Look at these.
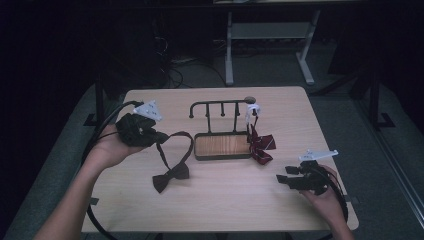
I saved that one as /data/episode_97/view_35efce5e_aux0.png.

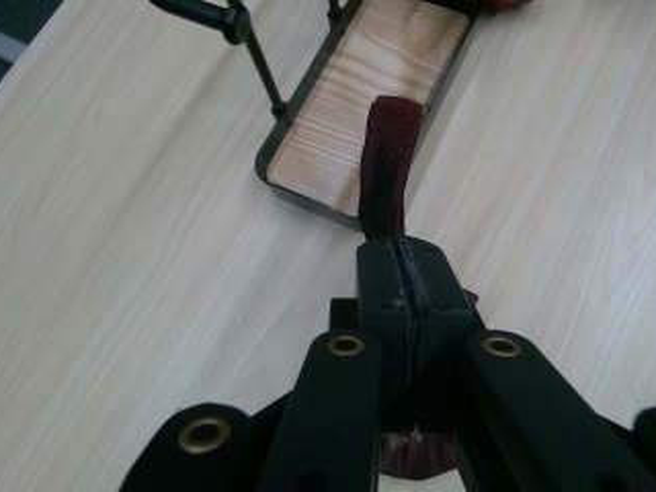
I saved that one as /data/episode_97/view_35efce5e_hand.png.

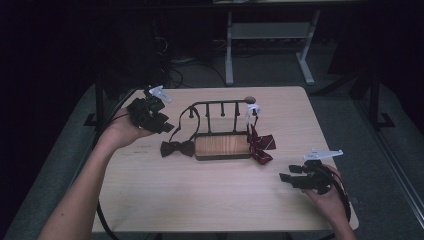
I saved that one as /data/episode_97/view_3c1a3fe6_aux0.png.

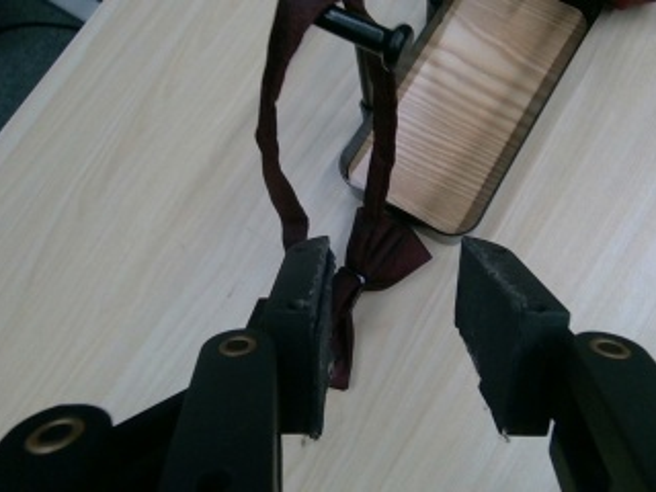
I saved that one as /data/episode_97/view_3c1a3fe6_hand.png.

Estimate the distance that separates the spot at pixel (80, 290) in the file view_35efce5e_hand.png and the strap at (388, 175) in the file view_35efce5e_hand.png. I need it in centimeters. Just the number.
29.9

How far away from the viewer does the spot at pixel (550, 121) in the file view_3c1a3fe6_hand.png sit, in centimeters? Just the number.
30.1

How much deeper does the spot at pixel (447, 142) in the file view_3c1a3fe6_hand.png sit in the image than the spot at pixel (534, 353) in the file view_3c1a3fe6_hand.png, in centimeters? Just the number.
22.9

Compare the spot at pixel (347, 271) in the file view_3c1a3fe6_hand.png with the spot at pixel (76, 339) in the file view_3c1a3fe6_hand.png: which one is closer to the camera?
spot at pixel (347, 271) in the file view_3c1a3fe6_hand.png

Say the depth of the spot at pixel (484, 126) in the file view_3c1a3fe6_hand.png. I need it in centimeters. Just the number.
30.0

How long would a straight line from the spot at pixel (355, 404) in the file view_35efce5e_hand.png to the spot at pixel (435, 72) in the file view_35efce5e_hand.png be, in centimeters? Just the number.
32.6

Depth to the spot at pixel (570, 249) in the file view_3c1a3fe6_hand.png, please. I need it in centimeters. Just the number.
28.0

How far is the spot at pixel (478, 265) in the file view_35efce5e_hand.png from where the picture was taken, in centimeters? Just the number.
29.9

